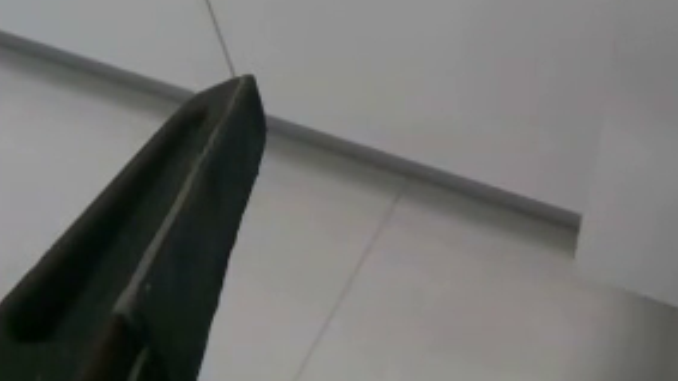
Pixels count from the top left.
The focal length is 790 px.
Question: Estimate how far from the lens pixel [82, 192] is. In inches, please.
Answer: 36.2

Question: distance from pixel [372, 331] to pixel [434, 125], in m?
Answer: 0.211

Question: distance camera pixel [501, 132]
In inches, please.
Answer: 26.0

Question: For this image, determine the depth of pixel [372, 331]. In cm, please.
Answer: 76.4

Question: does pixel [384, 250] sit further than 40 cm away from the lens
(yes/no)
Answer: Yes.

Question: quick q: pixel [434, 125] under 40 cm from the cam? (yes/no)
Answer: No.

